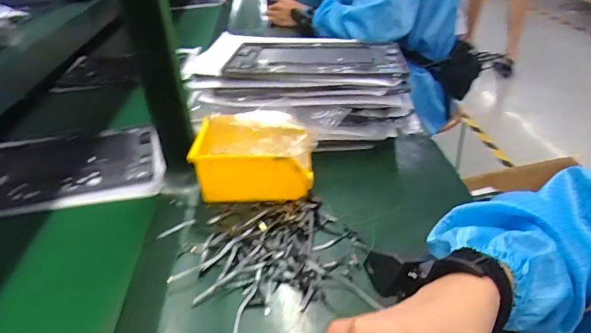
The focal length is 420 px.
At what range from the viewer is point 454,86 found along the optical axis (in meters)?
1.165

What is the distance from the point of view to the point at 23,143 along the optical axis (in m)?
0.661

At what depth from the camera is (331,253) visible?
439 mm

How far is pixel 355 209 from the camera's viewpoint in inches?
20.16

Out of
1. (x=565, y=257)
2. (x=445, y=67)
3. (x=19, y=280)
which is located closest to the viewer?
(x=565, y=257)

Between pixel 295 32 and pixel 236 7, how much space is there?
42.1cm

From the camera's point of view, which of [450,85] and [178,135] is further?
[450,85]

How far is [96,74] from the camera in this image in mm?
913

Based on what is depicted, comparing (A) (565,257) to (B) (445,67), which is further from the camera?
(B) (445,67)

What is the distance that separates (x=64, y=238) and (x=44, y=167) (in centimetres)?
11.4

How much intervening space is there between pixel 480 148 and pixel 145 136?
1.616 meters

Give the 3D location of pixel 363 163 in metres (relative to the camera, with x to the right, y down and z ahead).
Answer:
(0.099, -0.004, 0.603)

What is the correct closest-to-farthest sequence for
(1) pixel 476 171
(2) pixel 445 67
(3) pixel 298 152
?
1. (3) pixel 298 152
2. (2) pixel 445 67
3. (1) pixel 476 171

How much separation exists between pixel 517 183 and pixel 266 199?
768 millimetres

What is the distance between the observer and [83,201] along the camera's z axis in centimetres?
53.3

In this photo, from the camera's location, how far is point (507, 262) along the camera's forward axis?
30.5 cm

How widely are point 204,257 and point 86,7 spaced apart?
1.478 m

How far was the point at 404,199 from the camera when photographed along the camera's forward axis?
522 mm

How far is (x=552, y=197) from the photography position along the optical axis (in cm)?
37.1

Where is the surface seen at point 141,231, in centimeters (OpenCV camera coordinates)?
(-21.2, 9.0, 57.4)

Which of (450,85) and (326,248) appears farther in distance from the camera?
(450,85)

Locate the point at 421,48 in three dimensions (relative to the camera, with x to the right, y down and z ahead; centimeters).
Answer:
(34.2, -31.8, 112.5)

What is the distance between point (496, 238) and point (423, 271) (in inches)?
2.76
